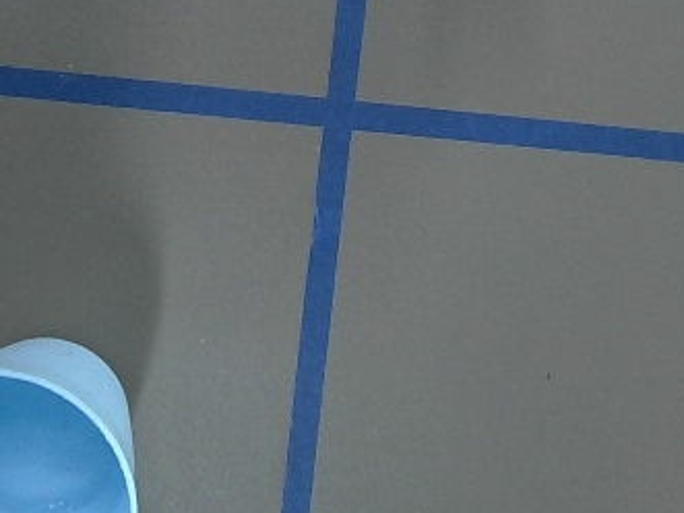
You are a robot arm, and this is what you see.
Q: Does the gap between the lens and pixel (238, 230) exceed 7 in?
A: yes
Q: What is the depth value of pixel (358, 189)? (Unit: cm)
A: Roughly 33.1 cm from the viewpoint.
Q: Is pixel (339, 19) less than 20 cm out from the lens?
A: no
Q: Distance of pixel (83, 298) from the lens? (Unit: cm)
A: About 32.4 cm.
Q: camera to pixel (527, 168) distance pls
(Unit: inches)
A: Somewhere near 13.3 in.
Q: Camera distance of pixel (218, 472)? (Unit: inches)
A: Depth: 13.4 in.
